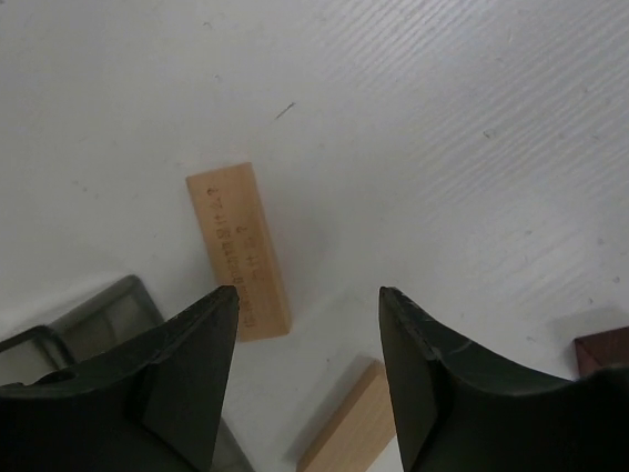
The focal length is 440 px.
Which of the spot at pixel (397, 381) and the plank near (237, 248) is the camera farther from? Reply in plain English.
Ranking the spot at pixel (397, 381) and the plank near (237, 248) by depth, the farther comes out as the plank near (237, 248).
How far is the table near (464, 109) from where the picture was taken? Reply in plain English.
From the look of it, the table near (464, 109) is 0.171 m from the camera.
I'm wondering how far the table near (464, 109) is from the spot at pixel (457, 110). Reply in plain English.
A straight line from the spot at pixel (457, 110) to the table near (464, 109) would be 0.003 m long.
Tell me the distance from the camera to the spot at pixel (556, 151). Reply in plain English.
The spot at pixel (556, 151) is at a depth of 0.171 m.
